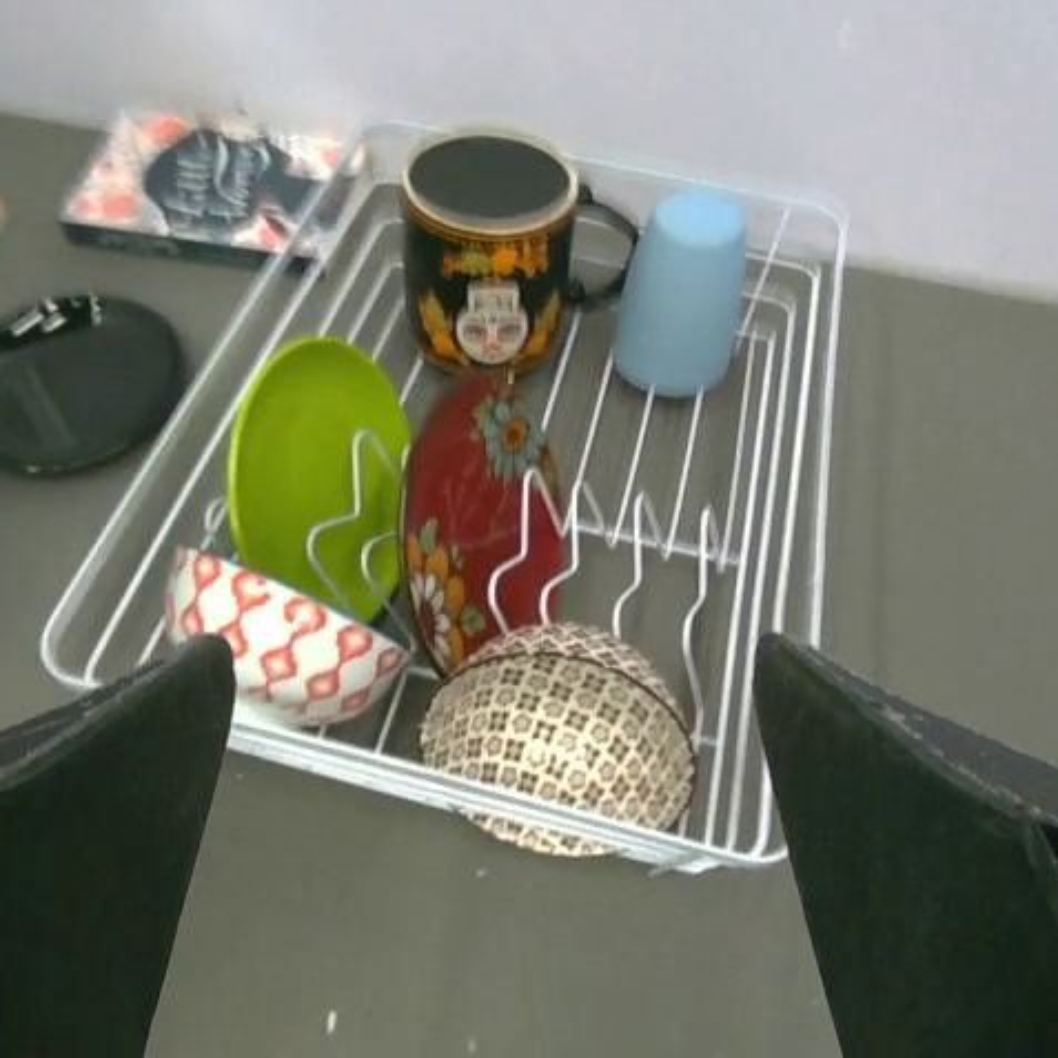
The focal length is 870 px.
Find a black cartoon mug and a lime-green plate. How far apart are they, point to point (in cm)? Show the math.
Black cartoon mug: pixel (486, 249), depth ≈ 47.7 cm
Lime-green plate: pixel (318, 464), depth ≈ 43.2 cm
Difference across the image ≈ 14.7 cm
Depth difference = 47.7 − 43.2 = 4.5 cm
Distance = √(difference across the image² + depth difference²) = √(14.7² + 4.5²) = 15.4 cm
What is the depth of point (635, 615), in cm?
49.1
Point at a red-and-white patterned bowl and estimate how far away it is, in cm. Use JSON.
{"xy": [282, 644], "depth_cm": 34.5}
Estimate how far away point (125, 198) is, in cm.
63.7
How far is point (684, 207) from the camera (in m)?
0.497
